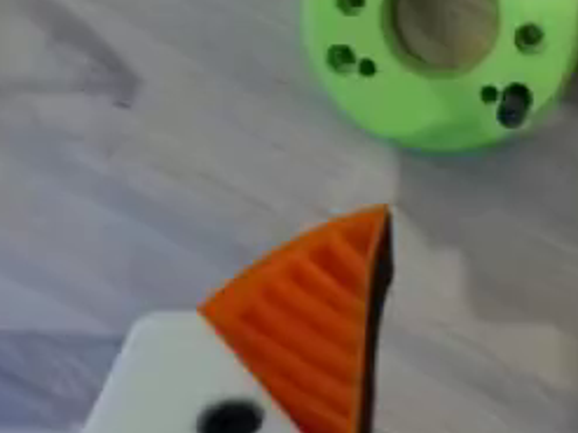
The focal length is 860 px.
Guess how far the spot at (87, 83) is from the lens.
=> It's about 32.5 cm away.
Is the spot at (530, 29) nearer to the camera than the spot at (427, 363), or the other way round?
=> the spot at (530, 29)
How far does the spot at (544, 417) lie from the point of view of this shot?
=> 31.5 cm or so.
What's the range from the camera to the spot at (90, 106)?
=> Estimated at 32.8 cm.
Find the depth of the spot at (331, 146).
=> It's roughly 30.5 cm from the lens.
Can you tell how far the spot at (431, 225) is from the camera?
=> 30.3 cm or so.
Q: distance between the spot at (530, 29) and the spot at (431, 225)?
=> Estimated: 8.0 cm.
